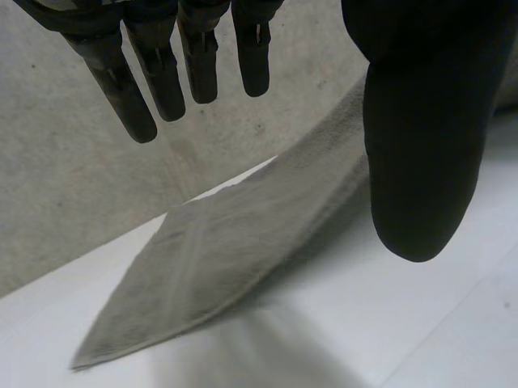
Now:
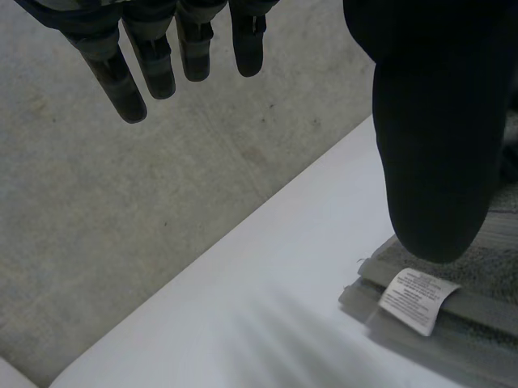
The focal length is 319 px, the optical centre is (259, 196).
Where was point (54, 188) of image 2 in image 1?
out of view
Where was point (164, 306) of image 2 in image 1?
[28, 302]
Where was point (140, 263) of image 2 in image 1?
[15, 244]
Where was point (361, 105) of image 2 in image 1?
[312, 121]
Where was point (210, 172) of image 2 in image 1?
[127, 155]
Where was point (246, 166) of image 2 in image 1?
[172, 158]
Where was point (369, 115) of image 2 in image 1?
[318, 133]
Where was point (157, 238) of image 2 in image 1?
[45, 218]
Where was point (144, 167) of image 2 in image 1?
[44, 133]
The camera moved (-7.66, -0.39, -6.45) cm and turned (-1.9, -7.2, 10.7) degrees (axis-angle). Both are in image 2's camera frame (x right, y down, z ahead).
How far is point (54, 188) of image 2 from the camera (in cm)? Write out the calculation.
Same point in image 1: out of view, so can't triangulate
Depth ≈ 57.2 cm
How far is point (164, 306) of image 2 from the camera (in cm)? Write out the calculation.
Same point in image 1: (28, 302)
Lens distortion: small
Without the rotation = (28, 302) rotated by (1.9, 7.2, -10.7) degrees = (106, 317)
Parallax in x = 106 - 164 = -58 px
Pixels from centre = 106 - 259 = -153 px
Depth = (focal length · move right - pixels from centre · move ahead) / parallax = (319 · (-7.66) - (-153) · (-6.45)) / (-58) = (-2443.54 - 986.85) / (-58) = -3430.39 / (-58) = 59.1 cm
